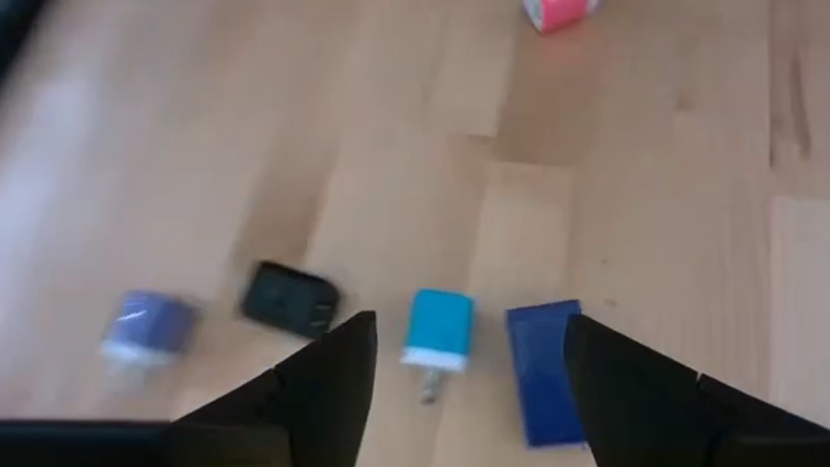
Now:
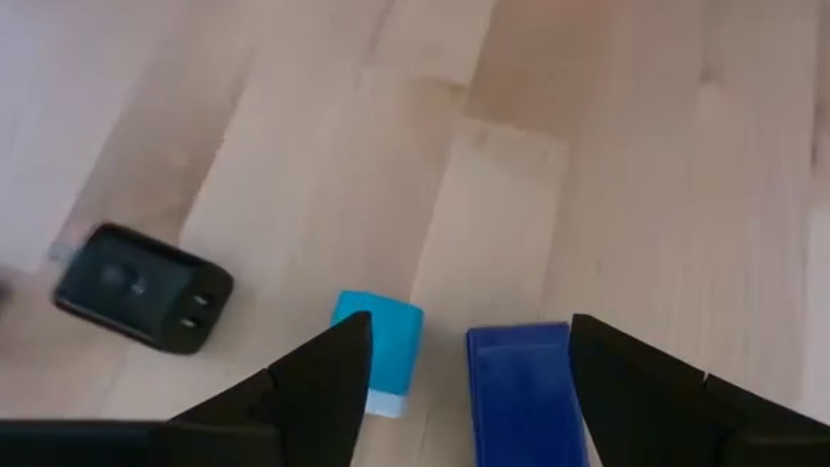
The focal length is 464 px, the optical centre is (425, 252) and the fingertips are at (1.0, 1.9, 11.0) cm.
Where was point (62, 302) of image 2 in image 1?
[239, 316]
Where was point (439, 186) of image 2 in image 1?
[479, 212]
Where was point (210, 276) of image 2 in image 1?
[327, 290]
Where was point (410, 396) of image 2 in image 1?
[472, 361]
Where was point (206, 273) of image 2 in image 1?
[324, 288]
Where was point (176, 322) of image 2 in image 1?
[308, 323]
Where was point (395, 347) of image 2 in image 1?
[454, 325]
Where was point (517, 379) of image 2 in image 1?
[544, 343]
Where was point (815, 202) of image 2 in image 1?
[774, 192]
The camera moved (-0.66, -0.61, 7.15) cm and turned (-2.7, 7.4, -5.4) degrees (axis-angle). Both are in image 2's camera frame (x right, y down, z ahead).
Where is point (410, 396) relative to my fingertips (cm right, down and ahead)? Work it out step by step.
Same point in image 1: (472, 361)
Lens distortion: small
With the camera's turn undone = (472, 361) rotated by (2.7, -7.4, 5.4) degrees = (403, 339)
Disparity in y = 339 − 396 = -57 px
Pixels from centre = 339 − 252 = 87 px
Depth = (focal length × move down − pixels from centre × move ahead) ÷ disparity = (464 × (-0.61) − 87 × 7.15) ÷ (-57) = (-283.04 − 622.05) ÷ (-57) = -905.09 ÷ (-57) = 15.9 cm
Right of the camera = (x − centre x) × depth ÷ focal length = (410 − 425) × 15.9 ÷ 464 = -0.5 cm
Down from the camera = (y − centre y) × depth ÷ focal length = (396 − 252) × 15.9 ÷ 464 = 4.9 cm
Offset = (right, down, depth) − fingertips = (-0.5, 4.9, 15.9) − (1.0, 1.9, 11.0) = (-1.5, 3.0, 4.9) cm
Would the fingertips close on that exact spot? no
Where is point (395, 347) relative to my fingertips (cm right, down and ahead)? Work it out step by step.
Same point in image 1: (454, 325)
Lens distortion: small
With the camera's turn undone = (454, 325) rotated by (2.7, -7.4, 5.4) degrees = (388, 302)
Disparity in y = 302 − 347 = -45 px
Pixels from centre = 302 − 252 = 50 px
Depth = (focal length × move down − pixels from centre × move ahead) ÷ disparity = (464 × (-0.61) − 50 × 7.15) ÷ (-45) = (-283.04 − 357.5) ÷ (-45) = -640.54 ÷ (-45) = 14.2 cm
Right of the camera = (x − centre x) × depth ÷ focal length = (395 − 425) × 14.2 ÷ 464 = -0.9 cm
Down from the camera = (y − centre y) × depth ÷ focal length = (347 − 252) × 14.2 ÷ 464 = 2.9 cm
Offset = (right, down, depth) − fingertips = (-0.9, 2.9, 14.2) − (1.0, 1.9, 11.0) = (-1.9, 1.0, 3.2) cm
Would the fingertips close on that exact spot? no
